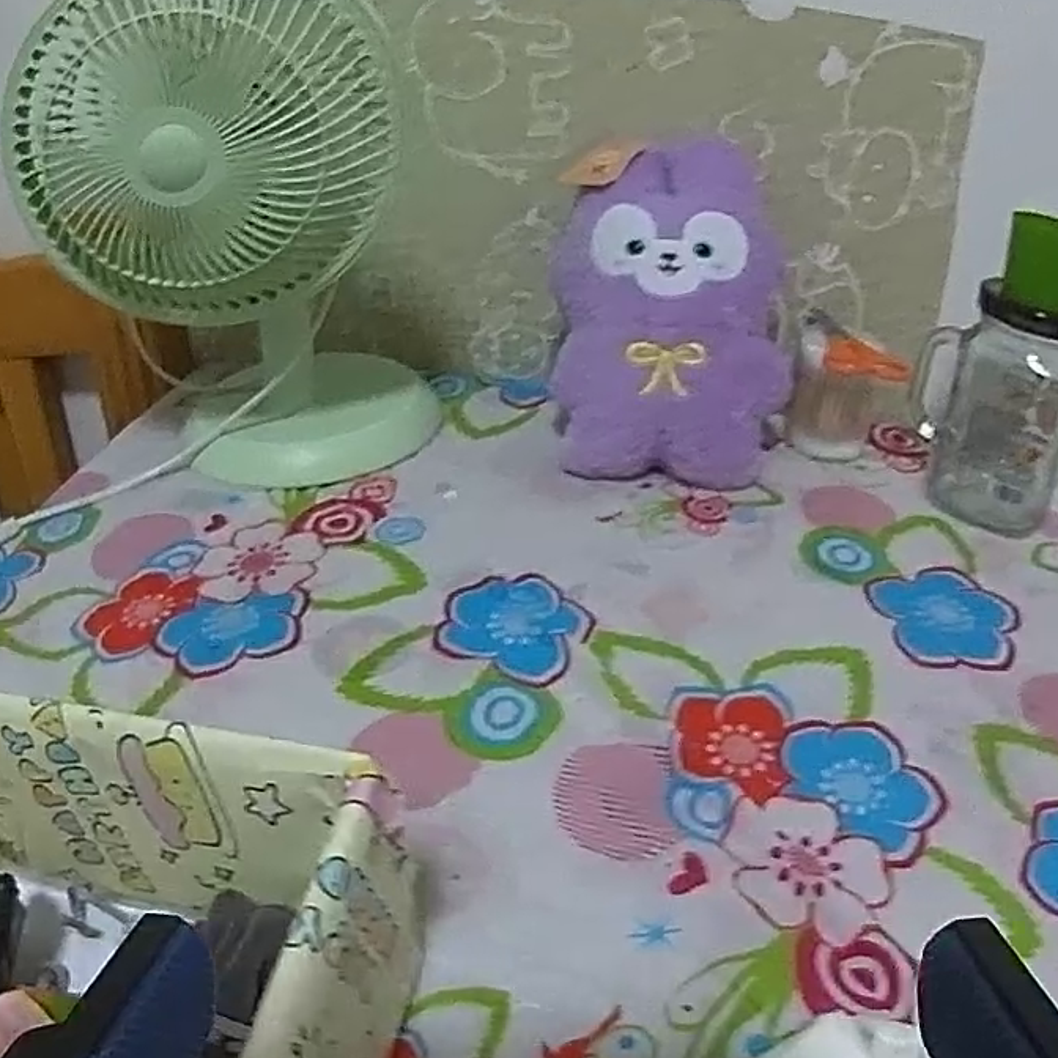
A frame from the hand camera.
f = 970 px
Prompt: If you subtract the horizontal image position of the green fan from that of the purple plush toy, measured from the left edge, is the result positive?
(1) no
(2) yes
Response: 2

Prompt: If objects in the photo were listed from top to bottom, which of the green fan or the purple plush toy would come earlier?
(1) the purple plush toy
(2) the green fan
Response: 2

Prompt: Of left or right, which half of the picture lacks the green fan?
(1) right
(2) left
Response: 1

